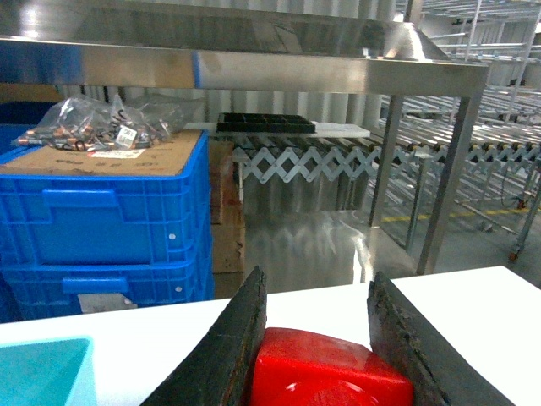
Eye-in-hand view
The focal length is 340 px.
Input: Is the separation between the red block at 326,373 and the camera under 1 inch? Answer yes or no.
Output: no
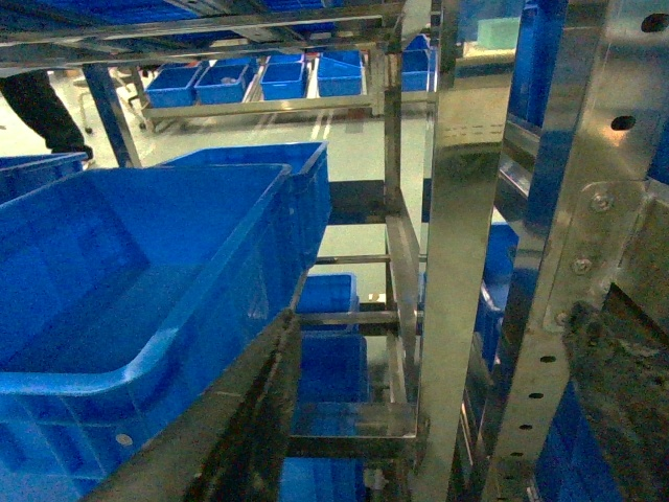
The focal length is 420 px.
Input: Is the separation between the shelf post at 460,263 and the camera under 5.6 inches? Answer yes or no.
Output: no
